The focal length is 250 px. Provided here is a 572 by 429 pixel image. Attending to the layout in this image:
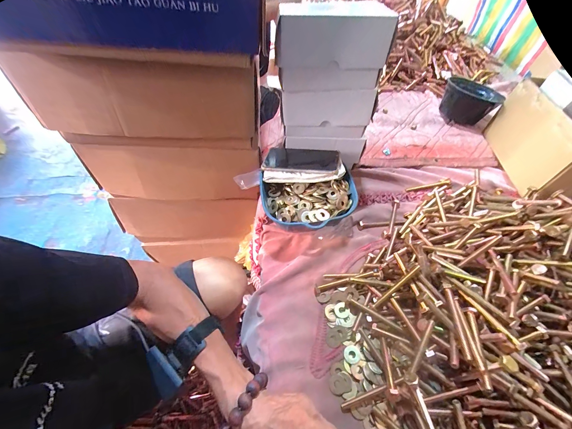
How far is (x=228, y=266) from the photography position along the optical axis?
434 millimetres

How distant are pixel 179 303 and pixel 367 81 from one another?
1.547 ft

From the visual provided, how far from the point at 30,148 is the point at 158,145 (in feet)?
4.002

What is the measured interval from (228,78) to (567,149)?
0.641m

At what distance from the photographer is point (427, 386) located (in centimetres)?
34.5

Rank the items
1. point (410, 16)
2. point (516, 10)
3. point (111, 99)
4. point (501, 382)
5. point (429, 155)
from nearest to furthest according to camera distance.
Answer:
point (501, 382), point (111, 99), point (429, 155), point (410, 16), point (516, 10)

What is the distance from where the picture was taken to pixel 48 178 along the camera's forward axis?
3.651ft

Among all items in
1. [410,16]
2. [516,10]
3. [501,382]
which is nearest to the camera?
[501,382]

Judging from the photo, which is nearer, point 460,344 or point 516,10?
point 460,344

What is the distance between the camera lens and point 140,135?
1.524 ft

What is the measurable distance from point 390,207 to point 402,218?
34mm

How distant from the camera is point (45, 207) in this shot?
1.048 metres

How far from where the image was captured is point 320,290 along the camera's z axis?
0.439m

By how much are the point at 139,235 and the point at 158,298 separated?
0.453 m

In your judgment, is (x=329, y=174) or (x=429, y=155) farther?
(x=429, y=155)

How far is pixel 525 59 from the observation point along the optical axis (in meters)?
0.936

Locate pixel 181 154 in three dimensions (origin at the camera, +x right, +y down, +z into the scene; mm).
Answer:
(-227, -131, 533)

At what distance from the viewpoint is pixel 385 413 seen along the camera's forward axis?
33.6 centimetres

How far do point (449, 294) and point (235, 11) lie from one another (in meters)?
0.521

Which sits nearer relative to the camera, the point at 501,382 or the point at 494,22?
the point at 501,382

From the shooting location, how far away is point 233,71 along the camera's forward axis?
37.8cm

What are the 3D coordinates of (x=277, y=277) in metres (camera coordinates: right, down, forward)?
(-0.015, 0.115, 0.446)

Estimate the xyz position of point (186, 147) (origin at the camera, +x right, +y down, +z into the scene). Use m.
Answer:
(-0.212, -0.143, 0.523)
